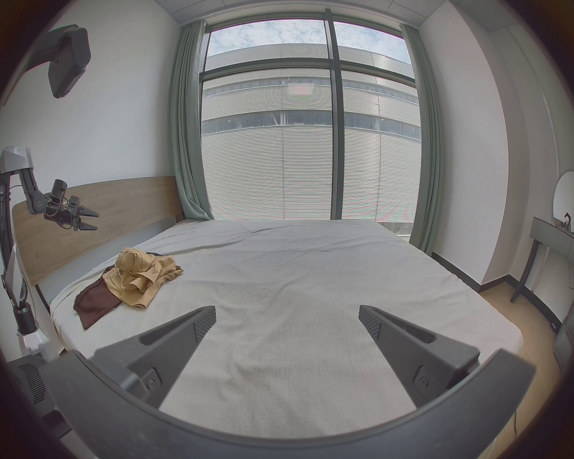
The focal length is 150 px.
1. Is pixel column 347, row 345 more than 21 cm from where the picture was taken?
yes
2. Please determine whether pixel column 211, row 209 is closer to the camera than pixel column 294, row 321.
no
3. What distance separates pixel column 316, row 138 from pixel column 294, row 321? Use centimeters. Number only.
154.4
4. Depth to pixel column 387, row 257, please. Use centimeters. Number only.
70.0
5. Which is at less depth: pixel column 316, row 138 or pixel column 148, row 186?
pixel column 148, row 186
